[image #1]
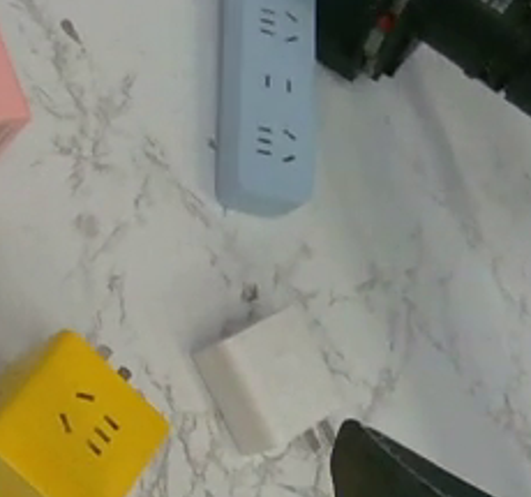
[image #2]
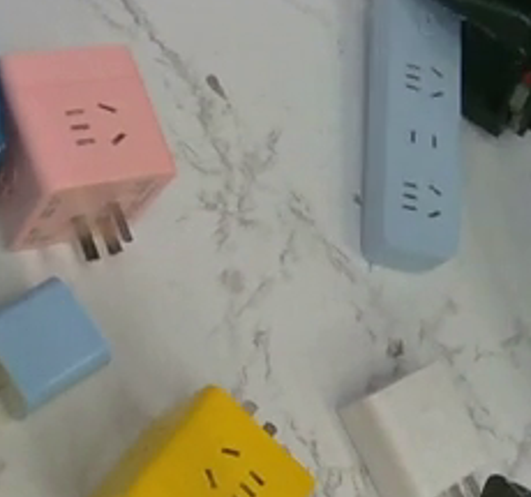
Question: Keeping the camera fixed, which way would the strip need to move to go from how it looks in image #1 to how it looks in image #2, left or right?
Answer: Right

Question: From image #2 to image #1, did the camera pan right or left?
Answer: Right

